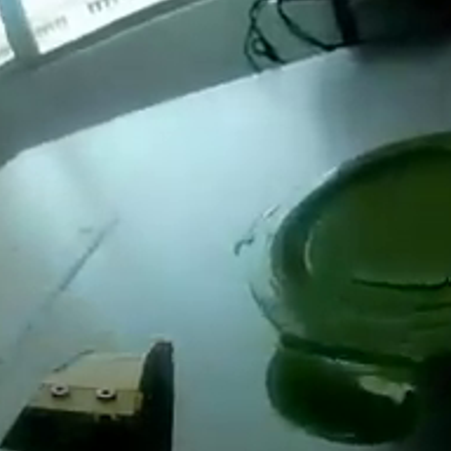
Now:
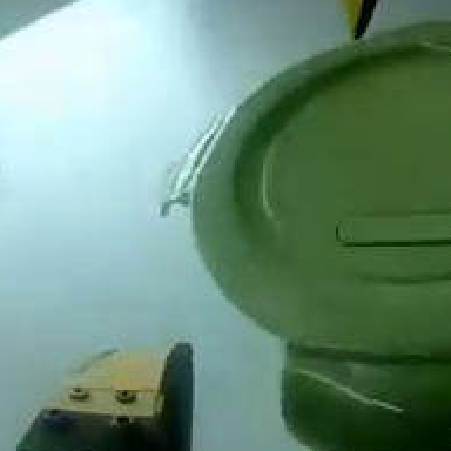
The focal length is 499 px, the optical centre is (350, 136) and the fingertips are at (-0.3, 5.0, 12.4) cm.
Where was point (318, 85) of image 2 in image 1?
[366, 172]
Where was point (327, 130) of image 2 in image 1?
[360, 205]
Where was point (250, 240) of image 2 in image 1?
[289, 281]
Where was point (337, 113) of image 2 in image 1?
[377, 195]
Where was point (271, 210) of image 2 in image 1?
[309, 261]
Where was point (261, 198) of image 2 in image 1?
[304, 252]
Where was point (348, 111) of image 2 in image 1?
[386, 194]
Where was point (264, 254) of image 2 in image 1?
[291, 286]
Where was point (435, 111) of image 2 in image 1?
out of view
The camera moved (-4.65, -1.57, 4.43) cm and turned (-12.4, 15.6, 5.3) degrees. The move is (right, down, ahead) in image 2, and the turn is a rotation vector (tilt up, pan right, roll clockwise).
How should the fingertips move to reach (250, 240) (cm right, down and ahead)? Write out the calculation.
Match in image 1: (289, 281)
Lens distortion: small
Without the rotation = (289, 281) rotated by (12.4, -15.6, -5.3) degrees = (157, 186)
Parallax in x = 157 − 250 = -93 px
Pixels from centre = 157 − 350 = -193 px
Depth = (focal length × move right − pixels from centre × move ahead) / parallax = (499 × (-4.65) − (-193) × 4.43) / (-93) = (-2320.35 − (-854.99)) / (-93) = -1465.36 / (-93) = 15.8 cm
Right of the camera ≈ -3.3 cm
Down from the camera ≈ 3.4 cm
From the fingertips = (right, down, depth) − fingertips = (-3.3, 3.4, 15.8) − (-0.3, 5.0, 12.4) = (-3.0, -1.6, 3.4) cm
Would closing now pinch that exact spot? no
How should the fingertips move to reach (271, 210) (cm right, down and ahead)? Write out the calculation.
Match in image 1: (309, 261)
Lens distortion: small
Without the rotation = (309, 261) rotated by (12.4, -15.6, -5.3) degrees = (176, 164)
Parallax in x = 176 − 271 = -95 px
Pixels from centre = 176 − 350 = -174 px
Depth = (focal length × move right − pixels from centre × move ahead) / parallax = (499 × (-4.65) − (-174) × 4.43) / (-95) = (-2320.35 − (-770.82)) / (-95) = -1549.53 / (-95) = 16.3 cm
Right of the camera = (x − centre x) × depth / focal length = (271 − 350) × 16.3 / 499 = -2.6 cm
Down from the camera = (y − centre y) × depth / focal length = (210 − 136) × 16.3 / 499 = 2.4 cm
From the fingertips = (right, down, depth) − fingertips = (-2.6, 2.4, 16.3) − (-0.3, 5.0, 12.4) = (-2.3, -2.6, 3.9) cm
Would closing now pinch that exact spot? no
